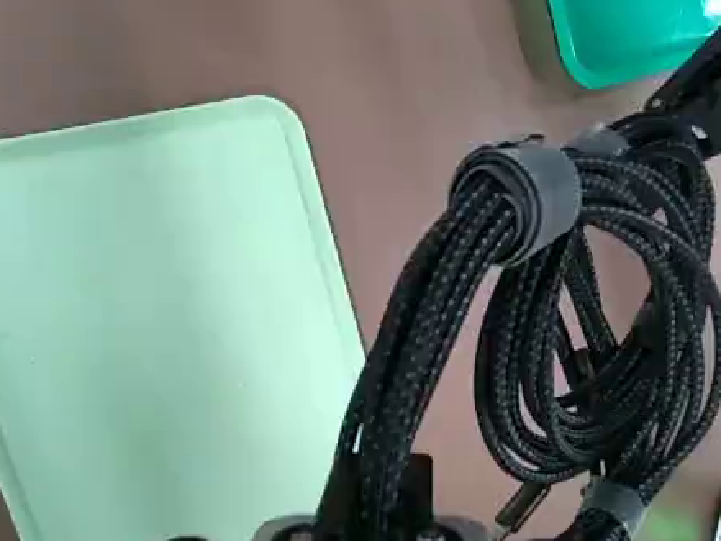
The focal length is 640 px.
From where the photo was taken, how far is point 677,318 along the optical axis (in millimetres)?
160

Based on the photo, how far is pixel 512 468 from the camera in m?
0.159

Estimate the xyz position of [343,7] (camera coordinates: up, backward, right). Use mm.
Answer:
(208, -508, -13)

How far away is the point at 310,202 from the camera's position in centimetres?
50.4

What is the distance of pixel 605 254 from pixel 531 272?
44.2 cm

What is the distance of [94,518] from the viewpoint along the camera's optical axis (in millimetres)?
464

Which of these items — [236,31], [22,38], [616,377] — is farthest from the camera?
[236,31]

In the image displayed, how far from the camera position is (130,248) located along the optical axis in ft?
1.526

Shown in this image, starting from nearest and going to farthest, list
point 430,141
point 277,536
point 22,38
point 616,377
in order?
point 277,536, point 616,377, point 22,38, point 430,141

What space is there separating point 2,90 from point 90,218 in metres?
0.096

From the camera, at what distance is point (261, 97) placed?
487mm

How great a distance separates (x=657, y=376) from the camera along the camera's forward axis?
6.47 inches

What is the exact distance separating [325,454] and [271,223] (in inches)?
7.57

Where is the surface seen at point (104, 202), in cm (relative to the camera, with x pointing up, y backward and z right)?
(4.7, -45.8, -17.7)

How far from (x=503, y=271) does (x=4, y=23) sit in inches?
16.42

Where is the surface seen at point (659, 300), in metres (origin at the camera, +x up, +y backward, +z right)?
(-0.008, -0.162, 0.080)

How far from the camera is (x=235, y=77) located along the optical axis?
1.587 feet

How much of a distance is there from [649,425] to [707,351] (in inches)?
10.86

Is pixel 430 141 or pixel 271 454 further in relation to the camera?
pixel 430 141

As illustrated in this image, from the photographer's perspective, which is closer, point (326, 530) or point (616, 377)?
point (326, 530)

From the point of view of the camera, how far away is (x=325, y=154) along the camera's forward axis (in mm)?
509

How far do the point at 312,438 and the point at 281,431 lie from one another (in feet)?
0.087
